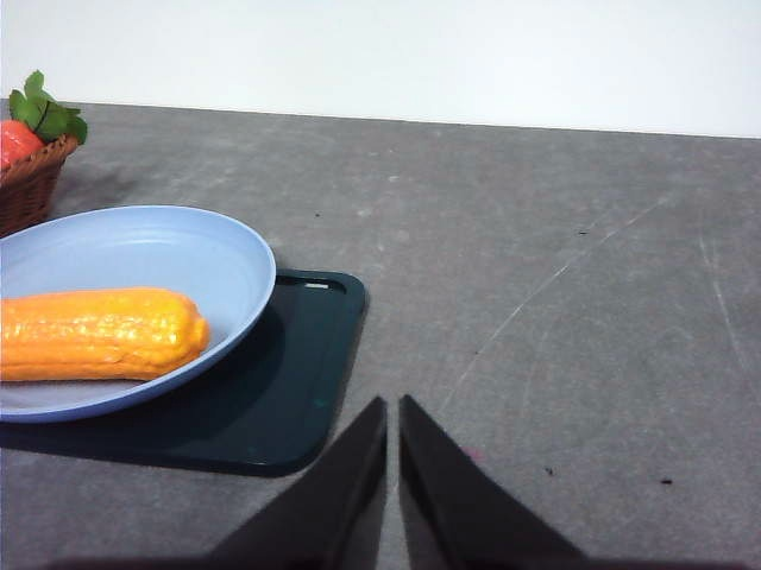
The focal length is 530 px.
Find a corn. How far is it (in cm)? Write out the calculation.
Pixel: (101, 334)
Endpoints: (104, 290), (104, 379)
Apparent size = 379 - 290 = 89 px
True size ~ 4.5 cm
Depth = focal length * true size / apparent size = 530 * 4.5 / 89 = 26.8 cm
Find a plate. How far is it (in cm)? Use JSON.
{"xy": [165, 244], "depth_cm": 38.4}
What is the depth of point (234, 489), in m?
0.24
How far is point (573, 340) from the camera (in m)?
0.33
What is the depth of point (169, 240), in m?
0.39
